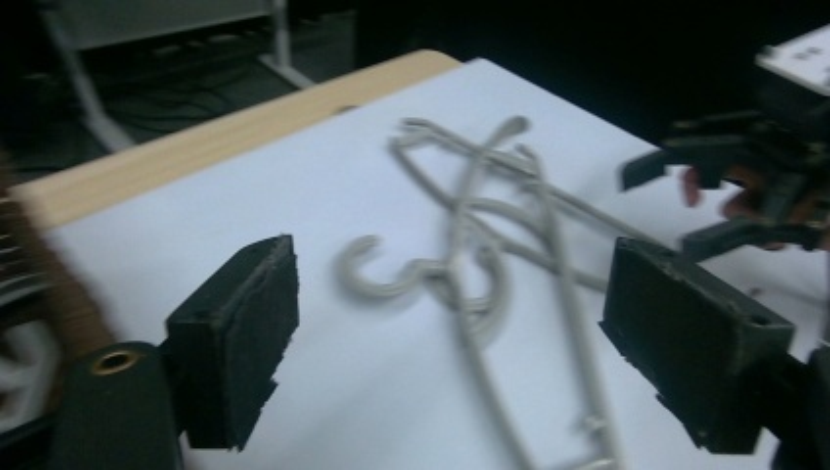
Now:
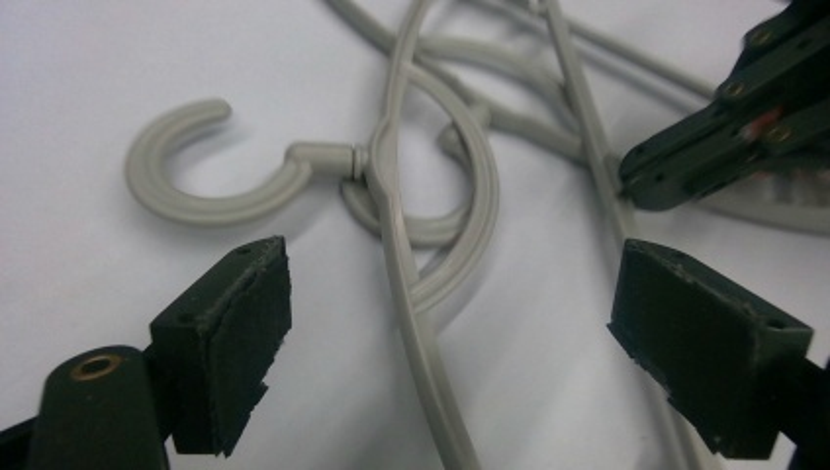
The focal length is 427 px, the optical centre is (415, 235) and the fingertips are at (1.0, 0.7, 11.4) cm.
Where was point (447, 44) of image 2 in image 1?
[481, 200]
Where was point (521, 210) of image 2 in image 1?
[522, 296]
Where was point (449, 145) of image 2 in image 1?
[483, 261]
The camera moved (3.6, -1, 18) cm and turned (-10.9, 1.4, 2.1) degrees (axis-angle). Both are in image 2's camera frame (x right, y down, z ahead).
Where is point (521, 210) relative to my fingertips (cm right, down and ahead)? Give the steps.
Same point in image 1: (522, 296)
Lens distortion: small
Without the rotation = (522, 296) rotated by (10.9, -1.4, -2.1) degrees = (511, 211)
Shift in x = 511 - 521 = -10 px
Pixels from centre = 511 - 415 = 96 px
Depth = (focal length * move right - pixels from centre * move ahead) / shift = (427 * 3.6 - 96 * 18) / (-10) = (1537.2 - 1728) / (-10) = -190.8 / (-10) = 19.1 cm
Right of the camera = (x - centre x) * depth / focal length = (521 - 415) * 19.1 / 427 = 4.7 cm
Down from the camera = (y - centre y) * depth / focal length = (210 - 235) * 19.1 / 427 = -1.1 cm
From the fingertips = (right, down, depth) - fingertips = (4.7, -1.1, 19.1) - (1.0, 0.7, 11.4) = (3.7, -1.8, 7.7) cm
Between the fingers? no
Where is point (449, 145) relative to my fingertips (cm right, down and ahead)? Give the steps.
Same point in image 1: (483, 261)
Lens distortion: small
Without the rotation = (483, 261) rotated by (10.9, -1.4, -2.1) degrees = (472, 177)
Shift in y = 177 - 145 = 32 px
Pixels from centre = 177 - 235 = -58 px
Depth = (focal length * move down - pixels from centre * move ahead) / shift = (427 * (-1) - (-58) * 18) / 32 = (-427 - (-1044)) / 32 = 617 / 32 = 19.3 cm
Right of the camera = (x - centre x) * depth / focal length = (449 - 415) * 19.3 / 427 = 1.5 cm
Down from the camera = (y - centre y) * depth / focal length = (145 - 235) * 19.3 / 427 = -4.1 cm
From the fingertips = (right, down, depth) - fingertips = (1.5, -4.1, 19.3) - (1.0, 0.7, 11.4) = (0.5, -4.8, 7.9) cm
Between the fingers? no
